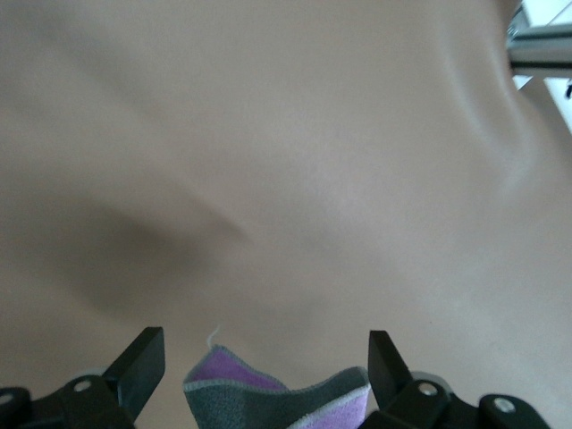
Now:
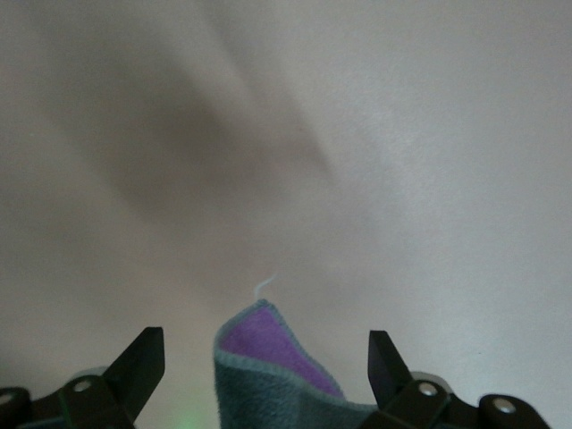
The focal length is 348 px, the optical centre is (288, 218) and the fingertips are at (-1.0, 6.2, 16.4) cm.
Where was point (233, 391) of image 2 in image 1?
[197, 403]
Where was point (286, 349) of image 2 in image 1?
[239, 372]
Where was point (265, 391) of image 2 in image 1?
[216, 395]
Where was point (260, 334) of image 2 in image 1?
[219, 369]
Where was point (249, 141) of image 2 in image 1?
[178, 237]
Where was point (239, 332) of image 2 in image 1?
[203, 372]
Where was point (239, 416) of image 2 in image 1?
[205, 417]
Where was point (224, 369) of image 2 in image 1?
[189, 393]
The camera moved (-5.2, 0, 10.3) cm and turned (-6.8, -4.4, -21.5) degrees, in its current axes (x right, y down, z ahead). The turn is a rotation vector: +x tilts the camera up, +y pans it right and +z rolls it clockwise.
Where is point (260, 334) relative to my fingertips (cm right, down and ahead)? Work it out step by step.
Same point in image 1: (219, 369)
Lens distortion: small
With the camera's turn undone = (219, 369) rotated by (6.8, 4.4, 21.5) degrees = (208, 292)
Disparity in x = 208 - 260 = -52 px
Pixels from centre = 208 - 288 = -80 px
Depth = (focal length * move right - pixels from centre * move ahead) / disparity = (348 * (-5.2) - (-80) * 10.3) / (-52) = (-1809.6 - (-824)) / (-52) = -985.6 / (-52) = 19.0 cm
Right of the camera = (x - centre x) * depth / focal length = (260 - 288) * 19.0 / 348 = -1.5 cm
Down from the camera = (y - centre y) * depth / focal length = (334 - 218) * 19.0 / 348 = 6.3 cm
Offset = (right, down, depth) - fingertips = (-1.5, 6.3, 19.0) - (-1.0, 6.2, 16.4) = (-0.5, 0.1, 2.6) cm
Would the fingertips close on that exact spot? no
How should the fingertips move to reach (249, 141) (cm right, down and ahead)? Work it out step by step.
Same point in image 1: (178, 237)
Lens distortion: small
With the camera's turn undone = (178, 237) rotated by (6.8, 4.4, 21.5) degrees = (214, 160)
Disparity in x = 214 - 249 = -35 px
Pixels from centre = 214 - 288 = -74 px
Depth = (focal length * move right - pixels from centre * move ahead) / disparity = (348 * (-5.2) - (-74) * 10.3) / (-35) = (-1809.6 - (-762.2)) / (-35) = -1047.4 / (-35) = 29.9 cm
Right of the camera = (x - centre x) * depth / focal length = (249 - 288) * 29.9 / 348 = -3.4 cm
Down from the camera = (y - centre y) * depth / focal length = (141 - 218) * 29.9 / 348 = -6.6 cm
Offset = (right, down, depth) - fingertips = (-3.4, -6.6, 29.9) - (-1.0, 6.2, 16.4) = (-2.4, -12.8, 13.5) cm
Would the fingertips close on that exact spot? no
